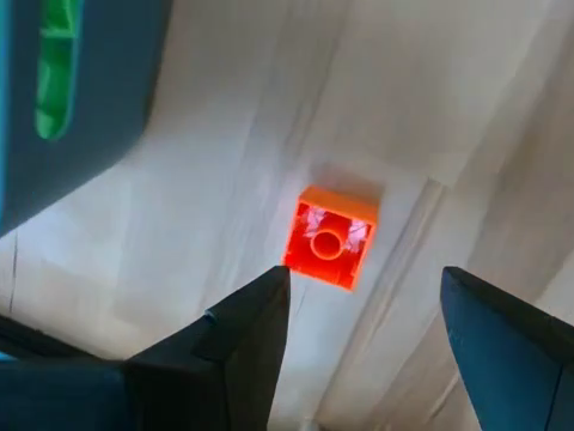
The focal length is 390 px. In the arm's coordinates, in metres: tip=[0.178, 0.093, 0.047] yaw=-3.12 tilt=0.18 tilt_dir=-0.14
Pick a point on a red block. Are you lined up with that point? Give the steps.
Red block: at (330, 240)
Spot straight below the gripper: (385, 217)
Error right in the image ~ -0.021 m
Error up in the image ~ -0.005 m
Image right, in the arm's axes = (cos(yaw), sin(yaw)) = (cos(-3.12), sin(-3.12)) = (-1.000, -0.022)
Image up, in the arm's axes = (-sin(yaw), cos(yaw)) = (0.022, -1.000)
Move = error right * image right + error up * image up = -0.021 * (-1.000, -0.022) + (-0.005) * (0.022, -1.000) = (0.021, 0.005) m
Goal = tip + move = (0.178, 0.093) + (0.021, 0.005) = (0.199, 0.098) m
Distance to move = sqrt(0.021**2 + 0.005**2) = 0.022 m
Lined up (within 0.02 m)? 0.022 >= 0.02, so no
